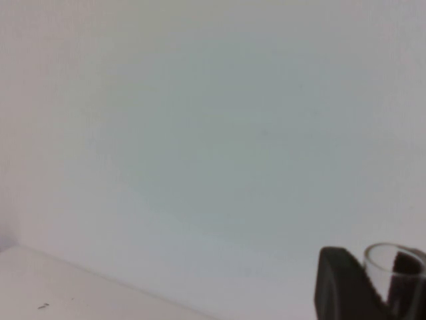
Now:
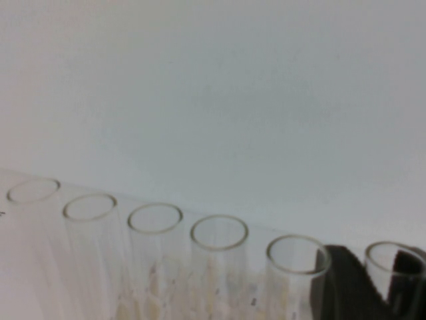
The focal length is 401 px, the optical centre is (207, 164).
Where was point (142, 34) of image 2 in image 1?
[170, 169]
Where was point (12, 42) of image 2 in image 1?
[64, 161]
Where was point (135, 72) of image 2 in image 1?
[162, 196]
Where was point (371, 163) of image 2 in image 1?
hidden
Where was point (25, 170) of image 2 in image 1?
[63, 262]
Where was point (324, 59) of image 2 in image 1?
[320, 208]
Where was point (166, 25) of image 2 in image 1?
[190, 165]
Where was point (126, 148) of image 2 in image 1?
[150, 255]
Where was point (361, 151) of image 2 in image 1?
hidden
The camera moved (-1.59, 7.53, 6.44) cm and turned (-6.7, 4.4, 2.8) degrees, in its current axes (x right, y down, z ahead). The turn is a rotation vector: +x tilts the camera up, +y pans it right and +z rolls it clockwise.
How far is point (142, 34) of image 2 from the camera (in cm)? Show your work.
Match in image 1: (170, 169)
Lens distortion: small
With the camera's turn undone = (170, 169) rotated by (6.7, -4.4, -2.8) degrees = (137, 124)
Disparity in y = 124 − 34 = 90 px
Pixels from centre = 124 − 164 = -40 px
Depth = (focal length × move down − pixels from centre × move ahead) ÷ disparity = (401 × 7.53 − (-40) × 6.44) ÷ 90 = (3019.53 − (-257.6)) ÷ 90 = 3277.13 ÷ 90 = 36.4 cm
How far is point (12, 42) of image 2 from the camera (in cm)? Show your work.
Match in image 1: (64, 161)
Lens distortion: small
With the camera's turn undone = (64, 161) rotated by (6.7, -4.4, -2.8) degrees = (26, 121)
Disparity in y = 121 − 42 = 79 px
Pixels from centre = 121 − 164 = -43 px
Depth = (focal length × move down − pixels from centre × move ahead) ÷ disparity = (401 × 7.53 − (-43) × 6.44) ÷ 79 = (3019.53 − (-276.92)) ÷ 79 = 3296.45 ÷ 79 = 41.7 cm
